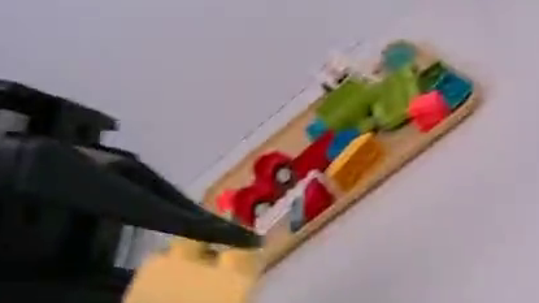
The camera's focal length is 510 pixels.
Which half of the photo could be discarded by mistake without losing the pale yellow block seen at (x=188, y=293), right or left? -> right
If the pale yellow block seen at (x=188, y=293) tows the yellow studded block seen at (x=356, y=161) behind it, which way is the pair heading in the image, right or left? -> left
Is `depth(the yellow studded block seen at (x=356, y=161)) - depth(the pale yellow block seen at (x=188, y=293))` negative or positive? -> positive
